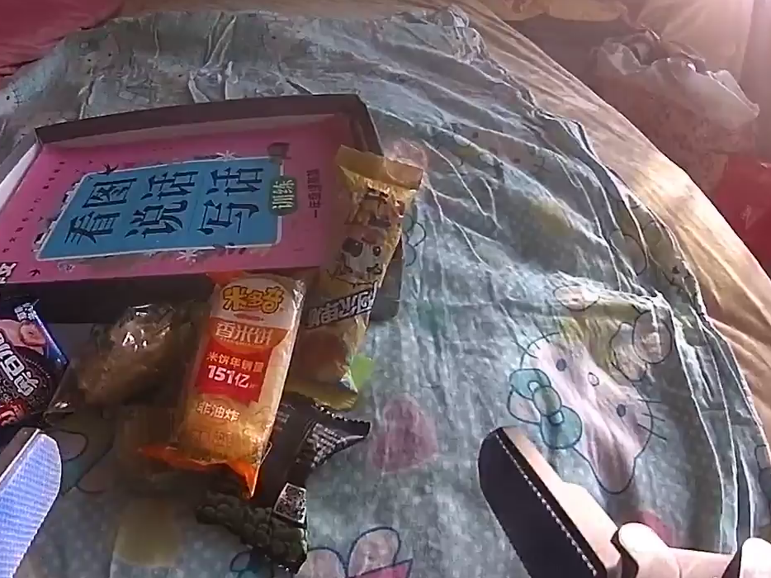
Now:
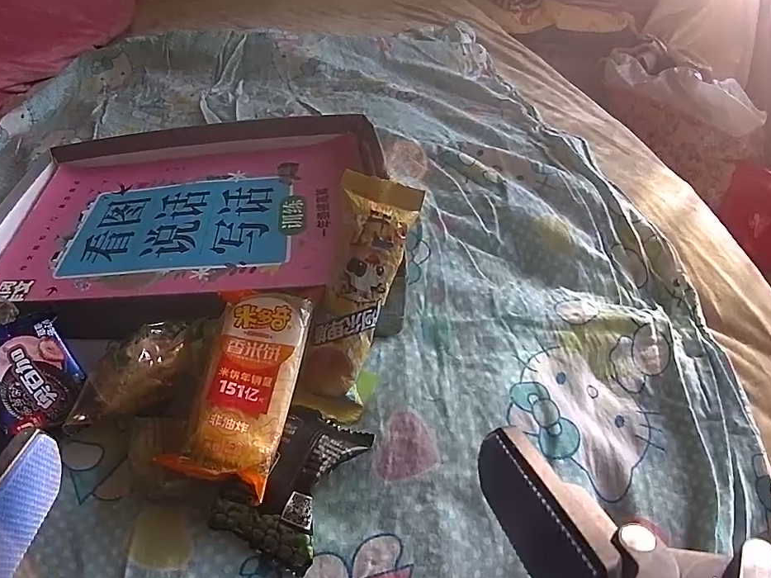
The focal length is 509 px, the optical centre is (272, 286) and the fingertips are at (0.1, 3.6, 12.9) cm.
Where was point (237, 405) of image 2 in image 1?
[227, 392]
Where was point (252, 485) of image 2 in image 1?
[243, 476]
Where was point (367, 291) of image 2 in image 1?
[363, 271]
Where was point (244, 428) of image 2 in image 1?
[235, 416]
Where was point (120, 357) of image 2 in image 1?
[104, 341]
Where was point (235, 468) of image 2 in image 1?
[225, 459]
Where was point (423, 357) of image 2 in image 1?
[420, 342]
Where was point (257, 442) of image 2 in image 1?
[248, 431]
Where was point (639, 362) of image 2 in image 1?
[640, 350]
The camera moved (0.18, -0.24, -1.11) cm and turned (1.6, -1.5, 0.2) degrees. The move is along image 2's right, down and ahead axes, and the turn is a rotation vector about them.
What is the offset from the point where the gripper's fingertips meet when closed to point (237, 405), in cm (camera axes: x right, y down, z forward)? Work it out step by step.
Same point in image 1: (227, 392)
Lens distortion: small
Without the rotation = (227, 392) rotated by (-1.6, 1.5, -0.2) degrees = (241, 407)
Parallax in x = 241 - 237 = 4 px, too small to triangulate
Depth by eye ≈ 19.9 cm
Right of the camera ≈ -1.4 cm
Down from the camera ≈ 4.8 cm
From the fingertips = (right, down, depth) - fingertips = (-1.4, 4.8, 19.9) - (0.1, 3.6, 12.9) = (-1.5, 1.2, 7.0) cm
If I closed now, would that point be between the fingertips? no
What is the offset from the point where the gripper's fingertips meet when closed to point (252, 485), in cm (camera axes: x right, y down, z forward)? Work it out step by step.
Same point in image 1: (243, 476)
Lens distortion: small
Without the rotation = (243, 476) rotated by (-1.6, 1.5, -0.2) degrees = (257, 492)
Parallax in y = 492 - 485 = 7 px, too small to triangulate
Depth by eye ≈ 18.8 cm
Right of the camera ≈ -0.8 cm
Down from the camera ≈ 7.8 cm
From the fingertips = (right, down, depth) - fingertips = (-0.8, 7.8, 18.8) - (0.1, 3.6, 12.9) = (-0.9, 4.2, 5.9) cm
If I closed now, would that point be between the fingertips? no
